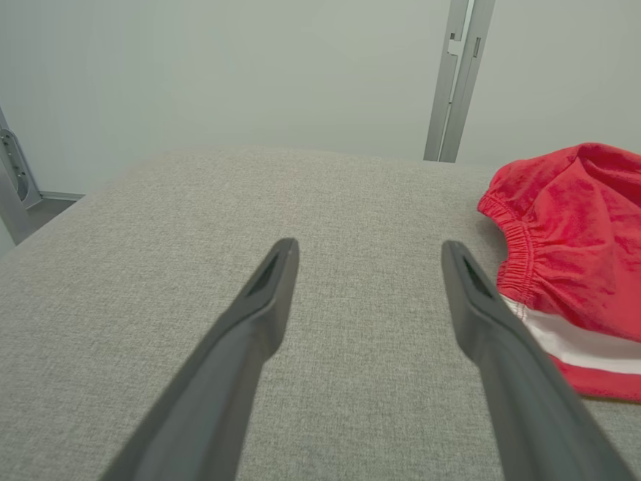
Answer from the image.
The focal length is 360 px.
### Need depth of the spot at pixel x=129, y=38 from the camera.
around 29.4 inches

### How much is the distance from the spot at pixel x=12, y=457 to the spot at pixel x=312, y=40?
around 28.4 inches

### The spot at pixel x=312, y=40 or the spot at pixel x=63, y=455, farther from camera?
the spot at pixel x=312, y=40

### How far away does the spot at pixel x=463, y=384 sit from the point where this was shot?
around 7.8 inches

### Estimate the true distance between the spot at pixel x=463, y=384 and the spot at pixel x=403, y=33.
around 26.0 inches

